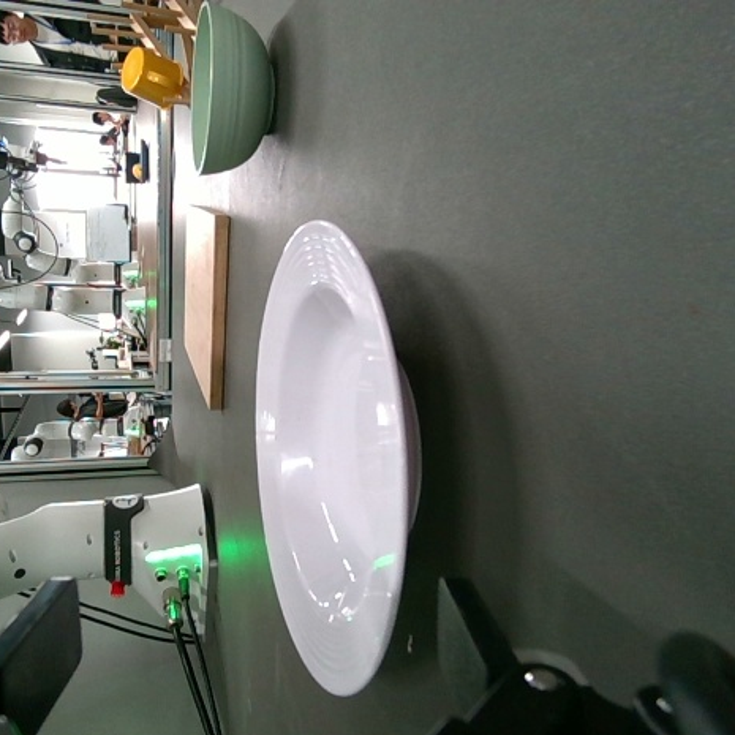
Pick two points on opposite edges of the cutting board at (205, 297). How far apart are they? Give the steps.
Actual size: about 23.8 cm
Opposite edges: (202, 394), (208, 209)
Apparent size = sqrt((208 - 202)^2 + (394 - 209)^2) = 185 px
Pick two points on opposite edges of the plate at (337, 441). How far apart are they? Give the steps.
Actual size: about 19.4 cm
Opposite edges: (337, 228), (337, 694)
Apparent size = 694 - 228 = 466 px
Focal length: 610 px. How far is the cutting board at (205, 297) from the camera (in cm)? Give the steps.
Depth = focal length * actual size / apparent size = 610 * 23.8 / 185 = 78.5 cm
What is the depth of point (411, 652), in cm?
27.4
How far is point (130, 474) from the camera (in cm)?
148.7
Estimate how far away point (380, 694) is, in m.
0.308
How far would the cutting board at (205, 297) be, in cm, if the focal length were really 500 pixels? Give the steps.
Depth = focal length * actual size / apparent size = 500 * 23.8 / 185 = 64.3 cm
